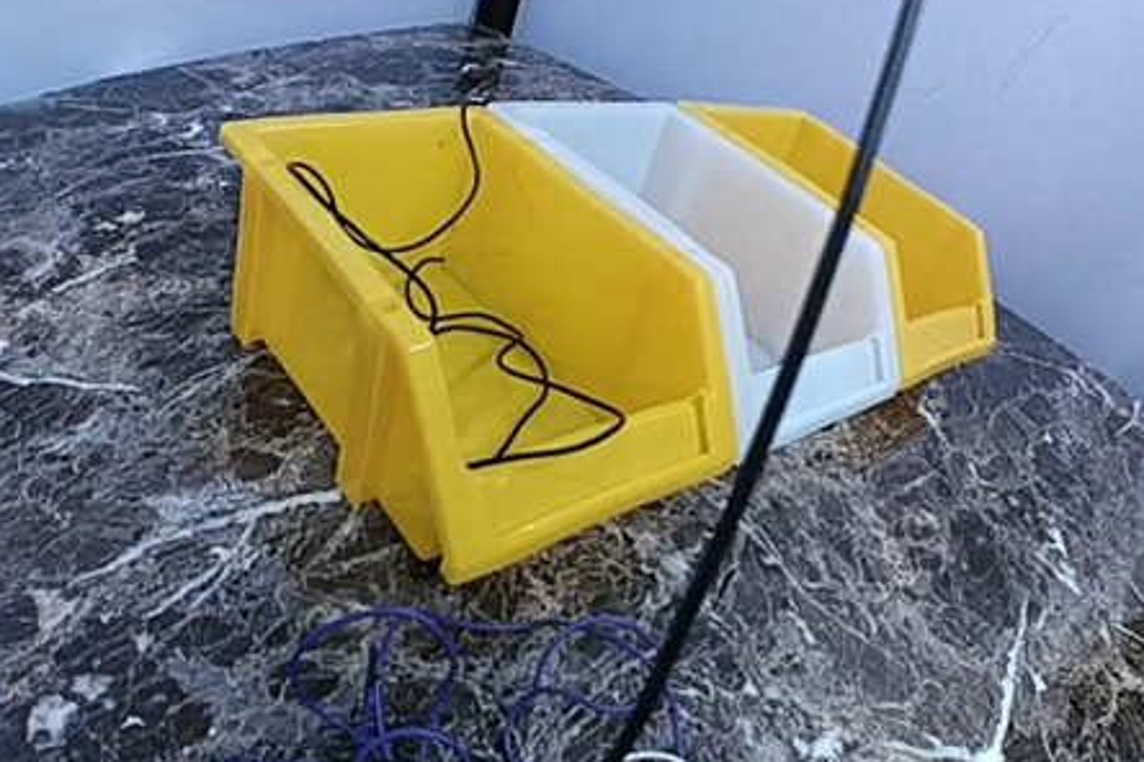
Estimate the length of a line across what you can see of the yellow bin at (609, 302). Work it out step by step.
Physical size ~ 15.6 cm
Edges: (275, 355), (718, 327)
Size in the image = sqrt((718 - 275)**2 + (355 - 327)**2) = 444 px
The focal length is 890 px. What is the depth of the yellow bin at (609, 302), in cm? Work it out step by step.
Distance = focal length * physical size / size in the image = 890 * 15.6 / 444 = 31.3 cm
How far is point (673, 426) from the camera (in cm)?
28.4
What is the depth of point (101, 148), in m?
0.413
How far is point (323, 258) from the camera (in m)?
0.245
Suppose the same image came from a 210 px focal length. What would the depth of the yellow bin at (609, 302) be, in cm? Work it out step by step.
Distance = focal length * physical size / size in the image = 210 * 15.6 / 444 = 7.4 cm
